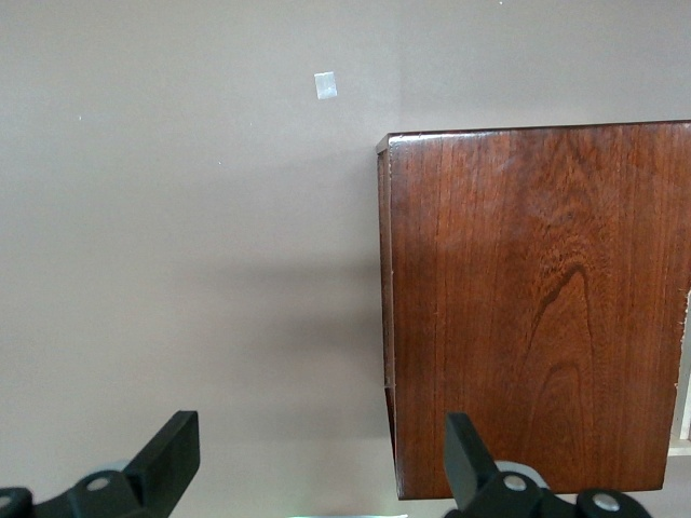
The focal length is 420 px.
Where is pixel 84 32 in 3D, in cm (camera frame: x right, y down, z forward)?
(-32.2, -28.2, 50.6)

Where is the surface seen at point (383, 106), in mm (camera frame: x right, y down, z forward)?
(44, -197, 523)

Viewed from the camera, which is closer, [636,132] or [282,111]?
[636,132]

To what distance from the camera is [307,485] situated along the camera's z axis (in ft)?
2.132

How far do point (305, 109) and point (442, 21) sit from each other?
0.642 ft

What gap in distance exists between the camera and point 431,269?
0.353m

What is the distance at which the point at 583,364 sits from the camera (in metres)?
0.370

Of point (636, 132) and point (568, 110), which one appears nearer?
point (636, 132)

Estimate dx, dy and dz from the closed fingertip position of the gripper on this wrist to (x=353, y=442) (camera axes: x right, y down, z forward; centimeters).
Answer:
(1.8, 21.0, 46.8)

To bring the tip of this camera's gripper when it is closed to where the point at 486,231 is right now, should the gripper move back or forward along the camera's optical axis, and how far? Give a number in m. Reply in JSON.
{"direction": "forward", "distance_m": 0.181}

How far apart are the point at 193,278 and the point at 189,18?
1.073 ft

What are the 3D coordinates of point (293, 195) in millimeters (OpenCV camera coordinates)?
(-73, -89, 550)

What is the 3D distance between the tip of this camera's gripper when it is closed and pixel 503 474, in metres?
0.075

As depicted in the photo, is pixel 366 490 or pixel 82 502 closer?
pixel 82 502

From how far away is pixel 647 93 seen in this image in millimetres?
516

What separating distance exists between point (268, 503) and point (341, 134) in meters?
0.572

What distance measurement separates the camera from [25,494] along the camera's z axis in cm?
10.5

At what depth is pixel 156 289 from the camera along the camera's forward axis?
22.86 inches

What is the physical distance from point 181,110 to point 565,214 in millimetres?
457

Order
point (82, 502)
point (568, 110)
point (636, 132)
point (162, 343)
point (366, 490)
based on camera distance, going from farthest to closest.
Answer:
point (366, 490) → point (162, 343) → point (568, 110) → point (636, 132) → point (82, 502)

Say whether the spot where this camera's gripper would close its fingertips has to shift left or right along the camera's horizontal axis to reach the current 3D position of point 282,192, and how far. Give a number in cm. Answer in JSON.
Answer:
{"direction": "left", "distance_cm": 7.7}

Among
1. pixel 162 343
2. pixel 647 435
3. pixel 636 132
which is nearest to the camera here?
pixel 636 132

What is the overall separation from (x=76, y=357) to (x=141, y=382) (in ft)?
0.330

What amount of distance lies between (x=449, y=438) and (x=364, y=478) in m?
0.577

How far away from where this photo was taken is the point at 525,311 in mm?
360

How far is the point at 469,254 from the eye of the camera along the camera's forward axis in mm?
350

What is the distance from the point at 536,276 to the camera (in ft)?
1.160
